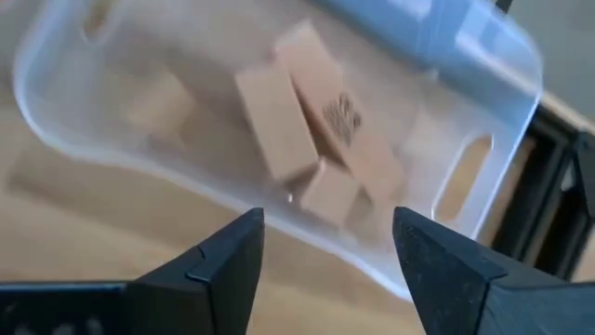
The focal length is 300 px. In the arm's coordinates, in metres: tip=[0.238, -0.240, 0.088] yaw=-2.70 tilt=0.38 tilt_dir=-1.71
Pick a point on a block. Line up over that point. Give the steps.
Block: at (337, 113)
Where the gripper would land: (286, 188)
Offset right in the image ≈ 0.030 m
Offset up in the image ≈ 0.050 m
Image right, in the arm's axes = (cos(yaw), sin(yaw)) = (cos(-2.70), sin(-2.70)) = (-0.904, -0.427)
Image up, in the arm's axes = (-sin(yaw), cos(yaw)) = (0.427, -0.904)
Move = offset right × image right + offset up × image up = 0.030 × (-0.904, -0.427) + 0.050 × (0.427, -0.904) = (-0.006, -0.058) m
Target = tip + move = (0.238, -0.240) + (-0.006, -0.058) = (0.232, -0.298) m
Distance to move = √((-0.006)² + (-0.058)²) = 0.058 m
Lined up already (within 0.02 m)? 0.058 ≥ 0.02, so no
